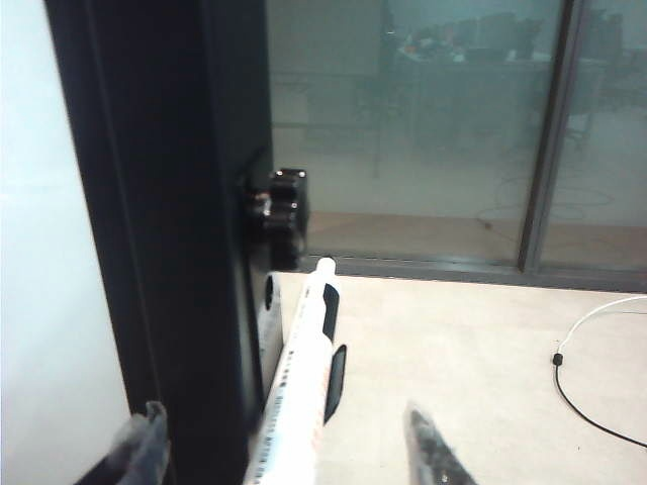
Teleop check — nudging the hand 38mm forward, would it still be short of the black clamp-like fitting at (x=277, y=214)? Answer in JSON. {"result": false}
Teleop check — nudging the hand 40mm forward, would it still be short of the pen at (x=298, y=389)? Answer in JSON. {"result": false}
